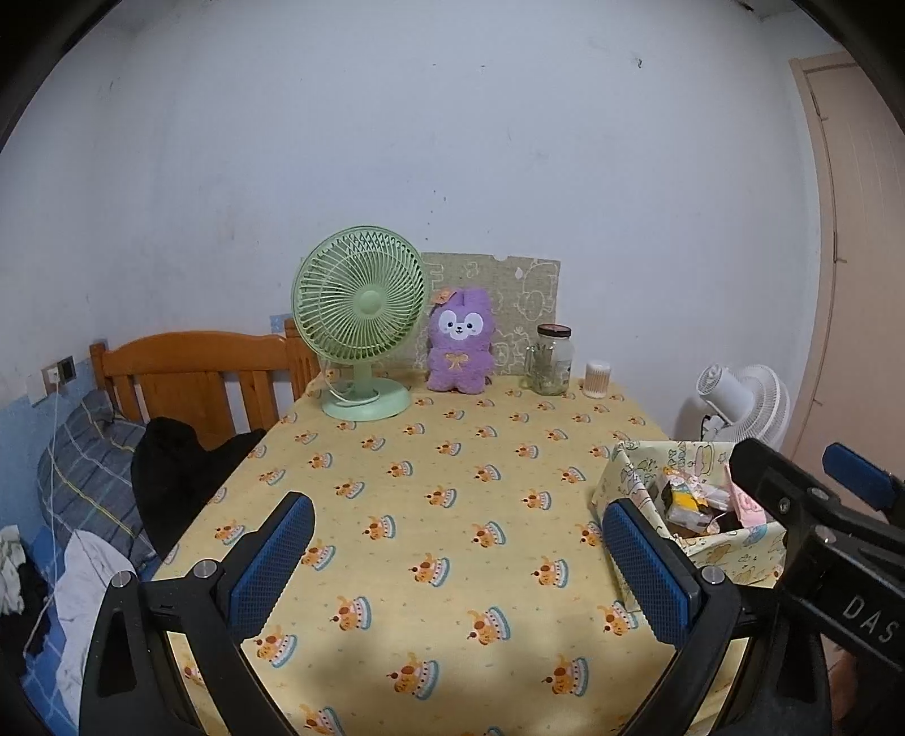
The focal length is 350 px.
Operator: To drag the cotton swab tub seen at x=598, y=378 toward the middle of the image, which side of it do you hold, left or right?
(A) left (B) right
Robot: (A) left
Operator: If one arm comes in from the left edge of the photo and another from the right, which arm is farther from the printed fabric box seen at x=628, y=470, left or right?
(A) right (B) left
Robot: (B) left
